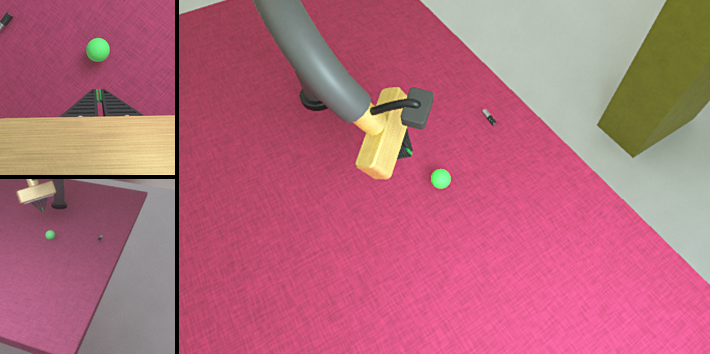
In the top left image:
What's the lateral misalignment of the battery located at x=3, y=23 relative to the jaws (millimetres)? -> For the battery located at x=3, y=23: 195 millimetres to the left.
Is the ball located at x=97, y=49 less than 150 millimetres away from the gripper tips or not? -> yep
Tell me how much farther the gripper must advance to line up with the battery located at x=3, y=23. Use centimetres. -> 18.7 centimetres.
